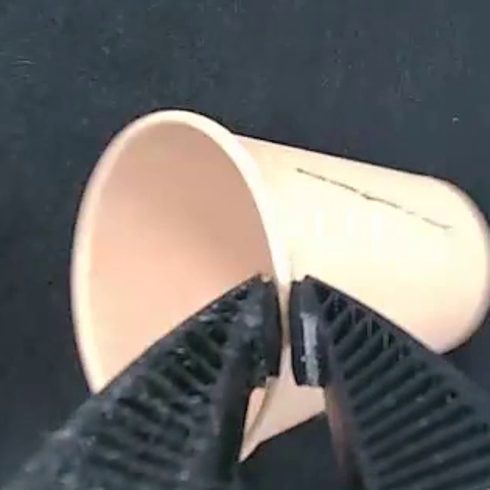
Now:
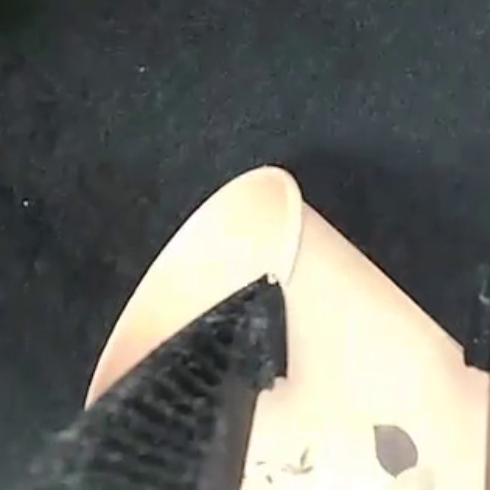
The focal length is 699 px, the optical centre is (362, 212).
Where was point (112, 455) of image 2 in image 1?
on the gripper
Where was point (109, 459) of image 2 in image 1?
on the gripper
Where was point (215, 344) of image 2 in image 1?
on the gripper
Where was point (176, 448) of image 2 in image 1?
on the gripper
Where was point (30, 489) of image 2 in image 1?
on the gripper
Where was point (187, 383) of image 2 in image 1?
on the gripper
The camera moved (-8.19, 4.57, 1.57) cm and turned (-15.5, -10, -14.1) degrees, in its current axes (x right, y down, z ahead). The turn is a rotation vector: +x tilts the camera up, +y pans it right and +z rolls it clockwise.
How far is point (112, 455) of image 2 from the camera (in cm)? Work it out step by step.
Same point in image 1: it moves with the camera, so can't triangulate
Depth by eye ≈ 9.2 cm
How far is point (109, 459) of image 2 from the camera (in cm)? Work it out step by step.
Same point in image 1: it moves with the camera, so can't triangulate
Depth by eye ≈ 9.1 cm
